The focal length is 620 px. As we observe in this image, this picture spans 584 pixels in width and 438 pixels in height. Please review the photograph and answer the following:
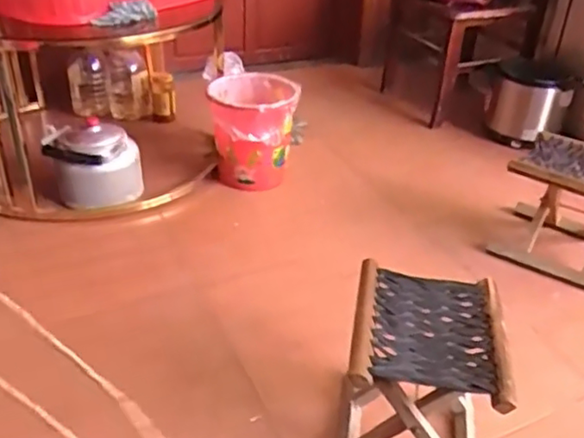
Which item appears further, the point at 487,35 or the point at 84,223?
the point at 487,35

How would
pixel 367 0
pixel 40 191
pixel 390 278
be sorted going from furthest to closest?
pixel 367 0 → pixel 40 191 → pixel 390 278

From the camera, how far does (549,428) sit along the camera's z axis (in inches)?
41.63

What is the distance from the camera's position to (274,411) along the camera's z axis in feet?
3.45

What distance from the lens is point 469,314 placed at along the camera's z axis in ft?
3.10

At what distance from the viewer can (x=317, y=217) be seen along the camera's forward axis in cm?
155.7

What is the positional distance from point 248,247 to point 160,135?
0.59m

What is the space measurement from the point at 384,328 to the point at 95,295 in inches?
28.86

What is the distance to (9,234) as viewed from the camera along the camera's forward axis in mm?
1481

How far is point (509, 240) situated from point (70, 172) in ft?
3.51

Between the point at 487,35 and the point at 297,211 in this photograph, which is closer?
the point at 297,211

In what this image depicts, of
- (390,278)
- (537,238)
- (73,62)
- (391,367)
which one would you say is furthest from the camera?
(73,62)

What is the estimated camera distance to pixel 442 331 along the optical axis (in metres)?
0.92

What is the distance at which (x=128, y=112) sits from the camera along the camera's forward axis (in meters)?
1.96

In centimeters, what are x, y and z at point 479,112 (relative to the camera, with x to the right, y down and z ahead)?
(66.7, -38.0, 218.0)

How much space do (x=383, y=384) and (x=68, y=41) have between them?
3.124 feet

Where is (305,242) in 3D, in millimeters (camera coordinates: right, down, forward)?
(34, 57, 1489)

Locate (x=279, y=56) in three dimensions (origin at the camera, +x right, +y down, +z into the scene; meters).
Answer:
(-0.051, -0.652, 2.483)

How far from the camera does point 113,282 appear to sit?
137.8cm

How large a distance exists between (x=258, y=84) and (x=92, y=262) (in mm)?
631

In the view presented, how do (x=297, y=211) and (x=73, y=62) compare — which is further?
(x=73, y=62)

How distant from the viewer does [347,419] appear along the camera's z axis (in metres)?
1.02

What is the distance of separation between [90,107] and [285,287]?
3.419 feet
